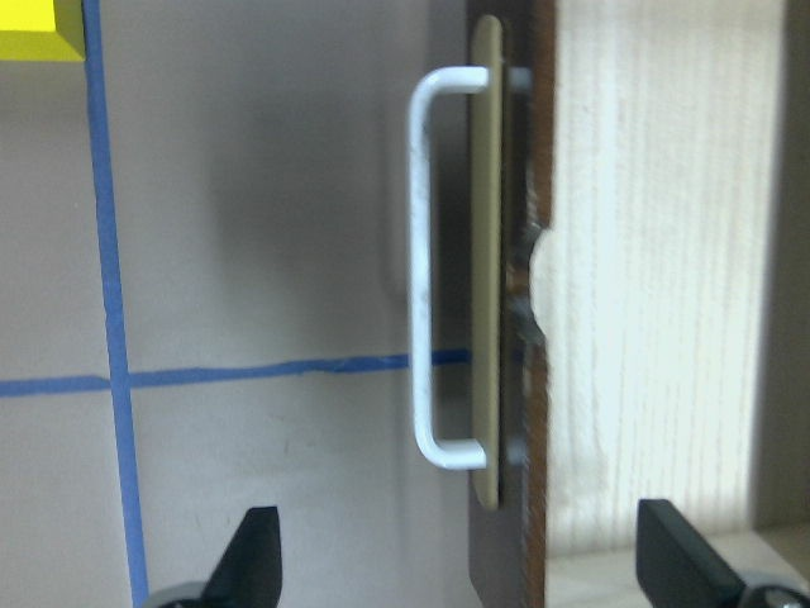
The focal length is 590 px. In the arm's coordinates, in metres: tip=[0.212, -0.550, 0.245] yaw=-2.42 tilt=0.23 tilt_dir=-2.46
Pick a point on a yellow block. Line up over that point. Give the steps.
Yellow block: pixel (41, 31)
Spot straight below the gripper: (345, 351)
Error right in the picture ≈ -0.159 m
Error up in the picture ≈ 0.184 m
Picture right, in the arm's axes = (cos(yaw), sin(yaw)) = (cos(-2.42), sin(-2.42)) = (-0.751, -0.661)
Picture up, in the arm's axes = (-sin(yaw), cos(yaw)) = (0.661, -0.751)
Move = error right × picture right + error up × picture up = -0.159 × (-0.751, -0.661) + 0.184 × (0.661, -0.751) = (0.241, -0.033) m
Target = tip + move = (0.212, -0.550) + (0.241, -0.033) = (0.453, -0.583) m
Length of the move = √(0.241² + (-0.033)²) = 0.243 m
Lined up before moving (within 0.02 m)? 0.243 ≥ 0.02, so no
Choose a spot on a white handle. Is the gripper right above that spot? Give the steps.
White handle: pixel (460, 81)
Spot straight below the gripper: (345, 351)
Error right in the picture ≈ 0.038 m
Error up in the picture ≈ 0.144 m
Picture right, in the arm's axes = (cos(yaw), sin(yaw)) = (cos(-2.42), sin(-2.42)) = (-0.751, -0.661)
Picture up, in the arm's axes = (-sin(yaw), cos(yaw)) = (0.661, -0.751)
Move = error right × picture right + error up × picture up = 0.038 × (-0.751, -0.661) + 0.144 × (0.661, -0.751) = (0.067, -0.133) m
Target = tip + move = (0.212, -0.550) + (0.067, -0.133) = (0.279, -0.683) m
Length of the move = √(0.067² + (-0.133)²) = 0.149 m
Lined up (within 0.02 m)? 0.149 ≥ 0.02, so no
